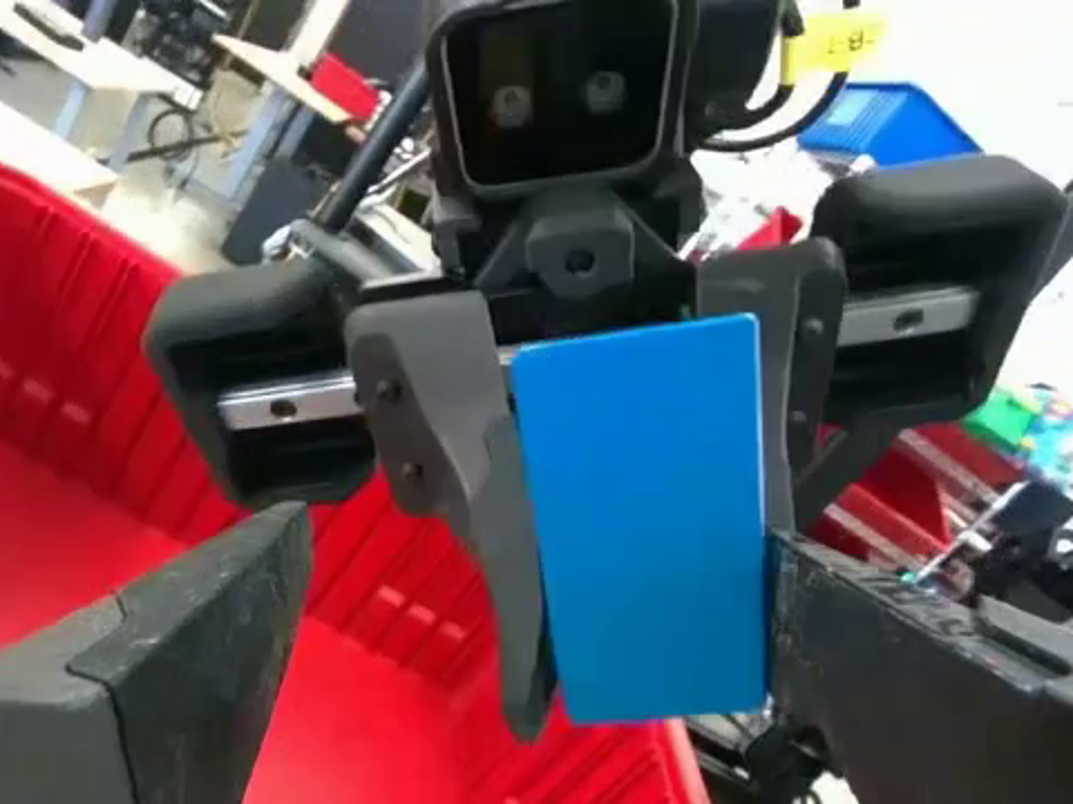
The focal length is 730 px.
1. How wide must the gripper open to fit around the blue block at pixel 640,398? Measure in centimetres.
~3.0 cm
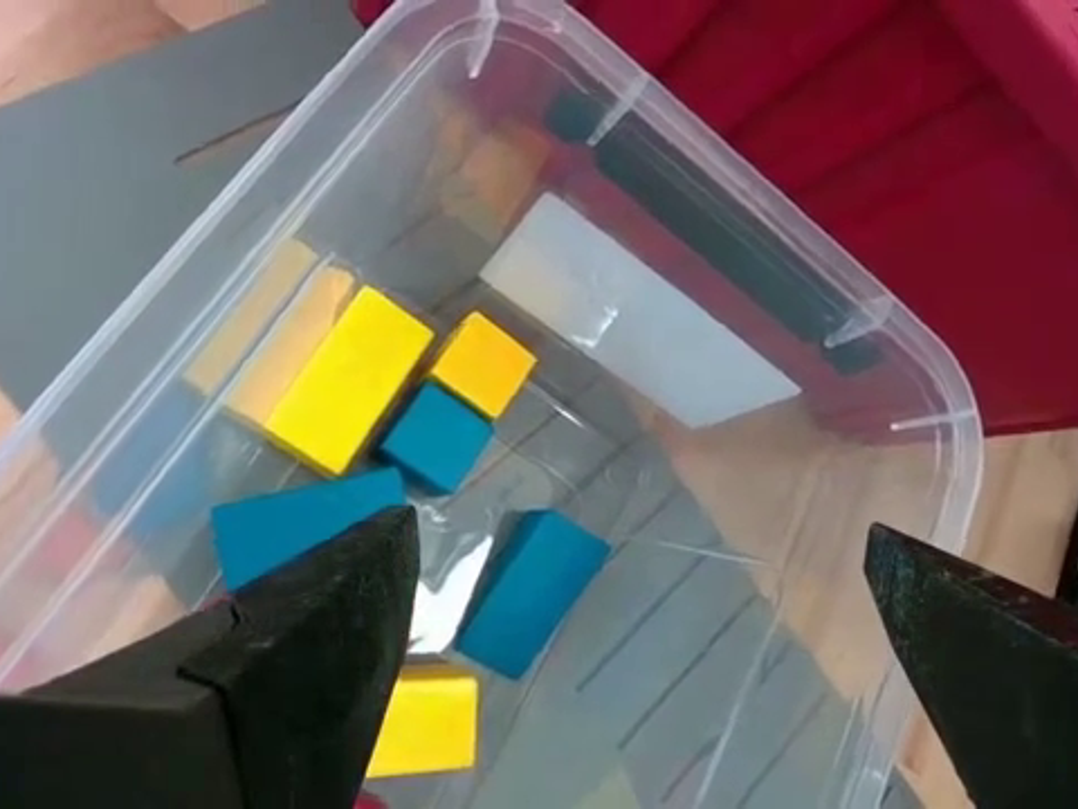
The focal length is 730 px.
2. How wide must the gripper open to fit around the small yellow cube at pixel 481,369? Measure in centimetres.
~3.3 cm
